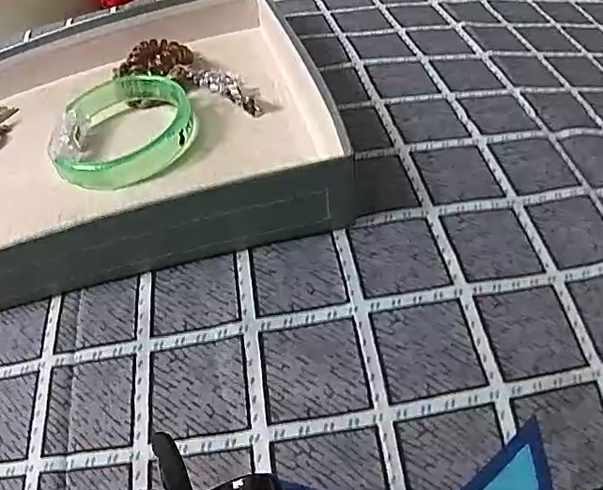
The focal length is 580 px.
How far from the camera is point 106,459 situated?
17.0 cm

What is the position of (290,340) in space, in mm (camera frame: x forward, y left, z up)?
(198, 4, -33)

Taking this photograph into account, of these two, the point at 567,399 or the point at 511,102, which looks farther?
the point at 511,102

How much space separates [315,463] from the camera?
0.165 m

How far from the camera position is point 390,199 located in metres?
0.244

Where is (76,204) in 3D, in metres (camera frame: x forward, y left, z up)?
(0.258, 0.104, 0.022)

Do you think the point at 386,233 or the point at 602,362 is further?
the point at 386,233

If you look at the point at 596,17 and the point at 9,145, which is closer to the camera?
the point at 9,145

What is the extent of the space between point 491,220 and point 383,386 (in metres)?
0.092

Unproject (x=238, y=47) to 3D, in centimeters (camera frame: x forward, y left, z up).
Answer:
(35.6, 3.7, 12.8)

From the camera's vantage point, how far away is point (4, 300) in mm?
216

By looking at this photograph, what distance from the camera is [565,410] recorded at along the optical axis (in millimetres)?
171

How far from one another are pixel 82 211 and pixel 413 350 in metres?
0.161

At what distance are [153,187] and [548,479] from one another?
0.203m

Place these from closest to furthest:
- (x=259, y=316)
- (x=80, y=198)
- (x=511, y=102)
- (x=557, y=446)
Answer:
(x=557, y=446) → (x=259, y=316) → (x=80, y=198) → (x=511, y=102)

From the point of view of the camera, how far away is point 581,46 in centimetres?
34.4

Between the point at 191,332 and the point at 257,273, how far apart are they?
0.035m

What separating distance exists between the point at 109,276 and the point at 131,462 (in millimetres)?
81

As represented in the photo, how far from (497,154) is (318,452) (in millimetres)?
167

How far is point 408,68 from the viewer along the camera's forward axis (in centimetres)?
32.3

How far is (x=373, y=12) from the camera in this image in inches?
15.10

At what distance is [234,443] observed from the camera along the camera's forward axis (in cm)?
17.2

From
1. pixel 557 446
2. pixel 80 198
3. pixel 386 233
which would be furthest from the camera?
pixel 80 198
